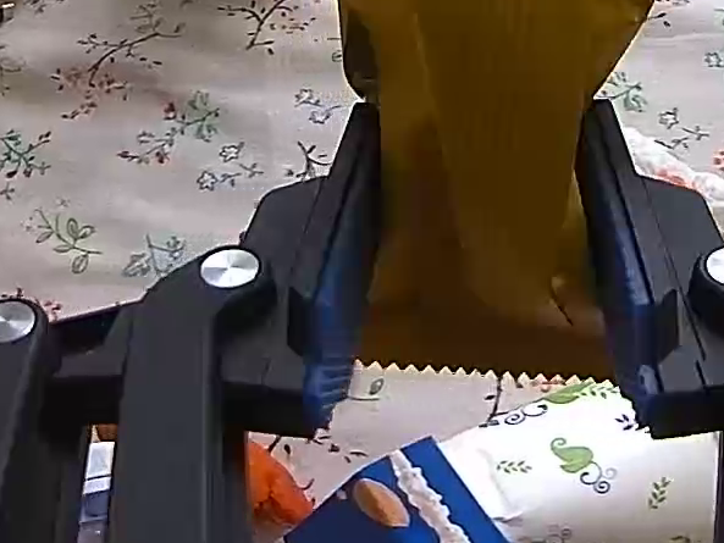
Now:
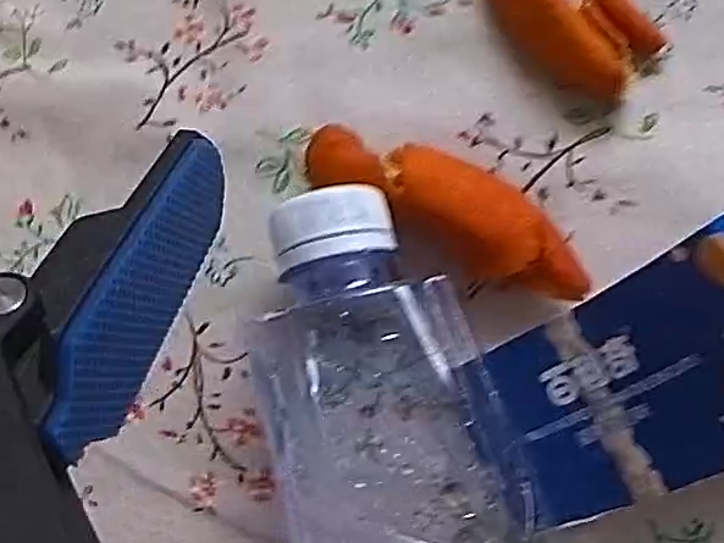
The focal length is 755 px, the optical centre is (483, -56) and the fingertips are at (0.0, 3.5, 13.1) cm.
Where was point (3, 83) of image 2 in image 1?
out of view
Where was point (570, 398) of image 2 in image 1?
out of view
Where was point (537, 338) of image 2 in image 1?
out of view
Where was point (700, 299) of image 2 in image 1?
[361, 529]
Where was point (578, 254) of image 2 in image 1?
[309, 494]
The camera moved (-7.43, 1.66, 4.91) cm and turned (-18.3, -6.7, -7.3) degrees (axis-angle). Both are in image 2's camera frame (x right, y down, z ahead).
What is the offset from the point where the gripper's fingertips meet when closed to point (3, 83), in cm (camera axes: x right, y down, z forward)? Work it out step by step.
In image 1: out of view, so can't triangulate
Depth ≈ 22.3 cm
Right of the camera ≈ -16.9 cm
Down from the camera ≈ 4.9 cm
From the fingertips = (right, down, depth) - fingertips = (-16.9, 4.9, 22.3) - (0.0, 3.5, 13.1) = (-16.9, 1.4, 9.2) cm
Between the fingers? no
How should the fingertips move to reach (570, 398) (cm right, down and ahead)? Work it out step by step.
In image 1: out of view, so can't triangulate
Depth ≈ 15.5 cm
Right of the camera ≈ 2.1 cm
Down from the camera ≈ 10.8 cm
From the fingertips = (right, down, depth) - fingertips = (2.1, 10.8, 15.5) - (0.0, 3.5, 13.1) = (2.1, 7.3, 2.4) cm
Between the fingers? no
